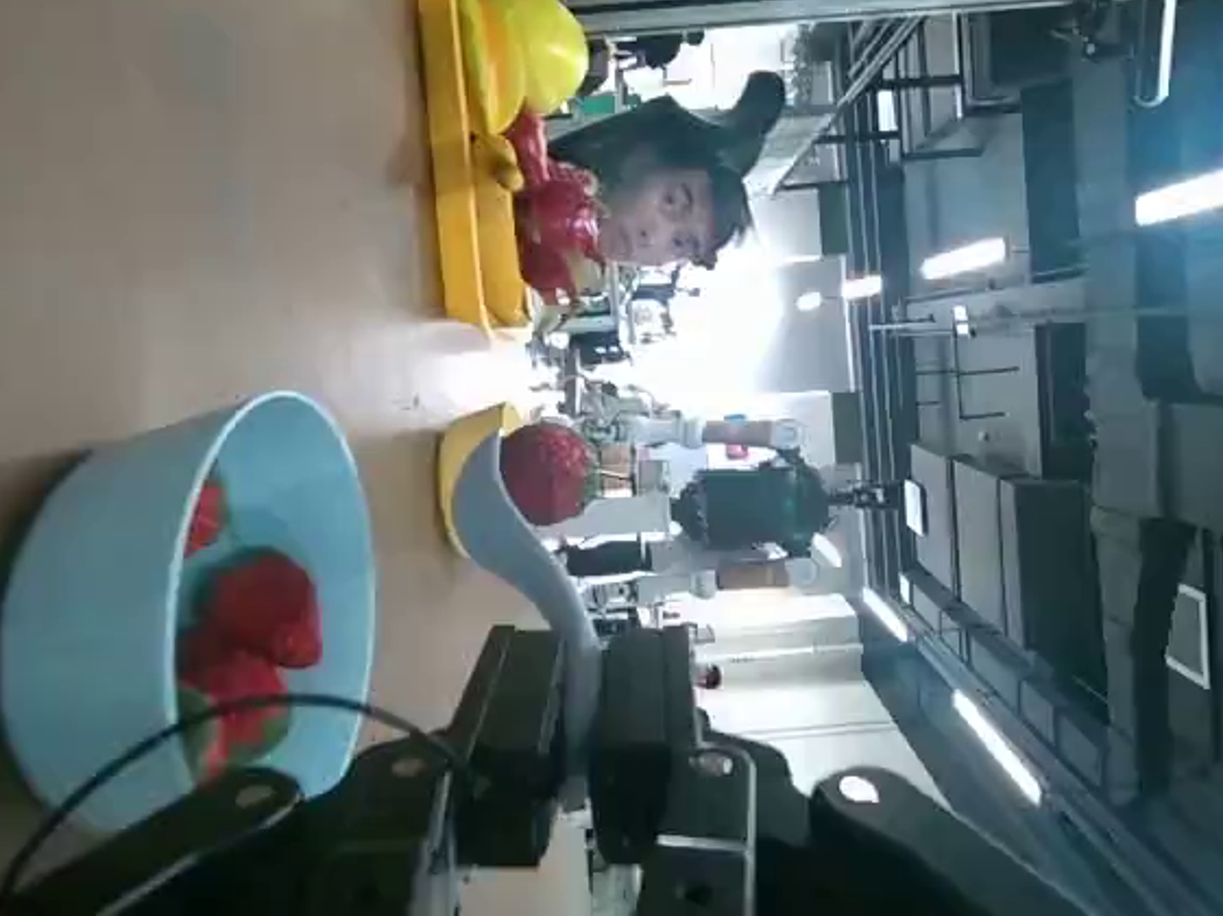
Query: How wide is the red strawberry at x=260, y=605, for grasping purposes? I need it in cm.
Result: 3.4
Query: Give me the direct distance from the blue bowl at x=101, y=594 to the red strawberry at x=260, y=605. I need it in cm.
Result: 7.4
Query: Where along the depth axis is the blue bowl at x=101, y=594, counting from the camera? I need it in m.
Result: 0.171
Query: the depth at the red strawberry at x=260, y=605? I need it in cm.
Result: 24.2
